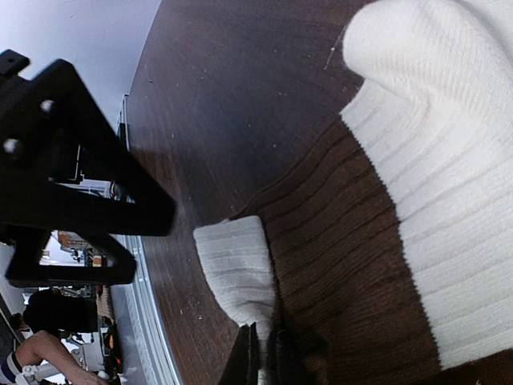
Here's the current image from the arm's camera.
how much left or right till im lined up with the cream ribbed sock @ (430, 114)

It comes to 4.1 centimetres to the right.

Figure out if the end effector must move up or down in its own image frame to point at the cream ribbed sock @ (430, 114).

Up, toward the cream ribbed sock @ (430, 114).

